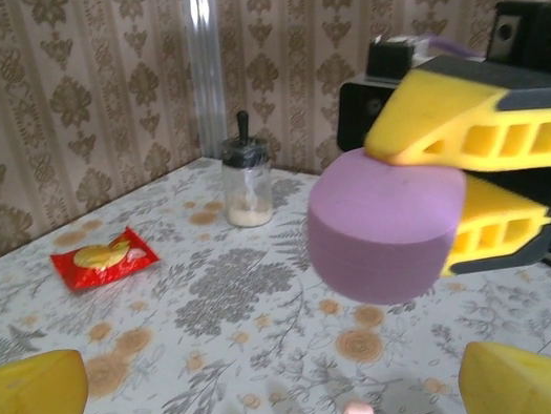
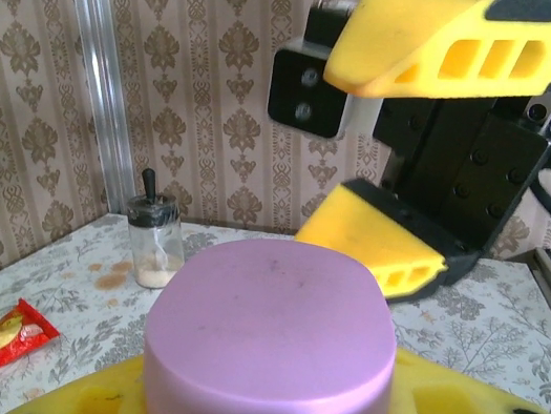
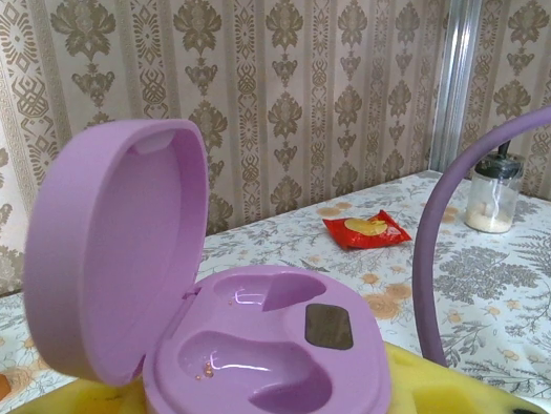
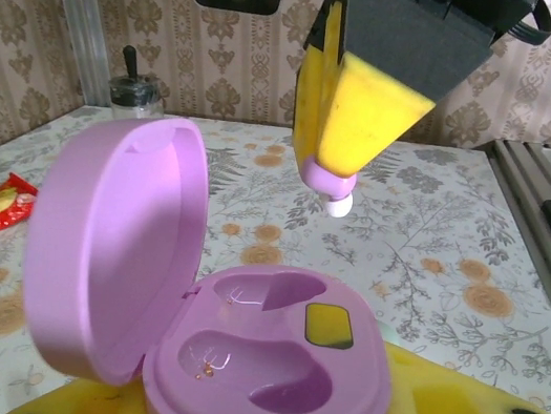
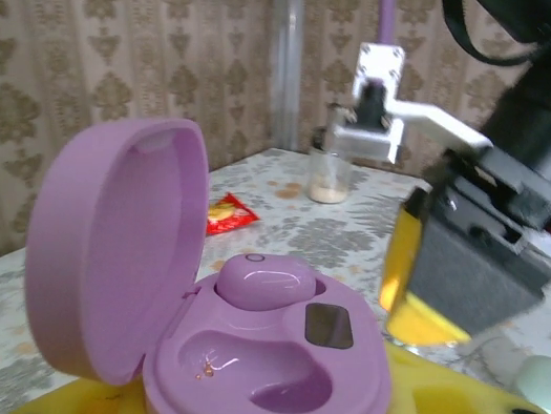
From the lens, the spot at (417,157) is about 0.814 m away.
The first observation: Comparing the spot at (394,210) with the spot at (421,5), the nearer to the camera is the spot at (394,210).
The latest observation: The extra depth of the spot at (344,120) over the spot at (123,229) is 0.134 m.
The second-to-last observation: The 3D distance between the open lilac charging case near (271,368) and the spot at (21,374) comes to 0.284 m.
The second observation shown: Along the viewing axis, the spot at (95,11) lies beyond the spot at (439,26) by 0.589 m.
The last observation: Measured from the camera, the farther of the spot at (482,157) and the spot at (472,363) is the spot at (472,363).
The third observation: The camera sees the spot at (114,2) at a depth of 0.470 m.
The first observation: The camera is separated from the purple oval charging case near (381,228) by 0.099 m.
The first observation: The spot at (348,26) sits 0.644 m from the camera.
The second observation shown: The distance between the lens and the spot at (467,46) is 0.102 m.
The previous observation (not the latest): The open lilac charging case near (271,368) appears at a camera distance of 0.068 m.
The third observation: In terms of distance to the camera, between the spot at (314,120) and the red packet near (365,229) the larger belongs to the spot at (314,120).
